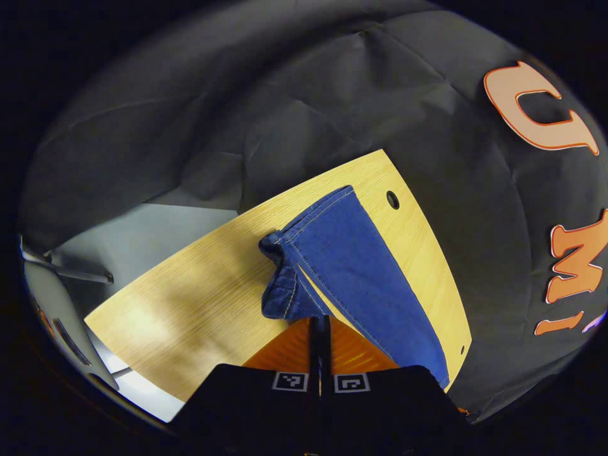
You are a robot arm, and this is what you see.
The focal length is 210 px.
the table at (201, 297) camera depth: 195 mm
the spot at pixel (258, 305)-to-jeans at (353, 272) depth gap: 106 mm
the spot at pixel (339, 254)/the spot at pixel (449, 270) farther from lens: the spot at pixel (449, 270)
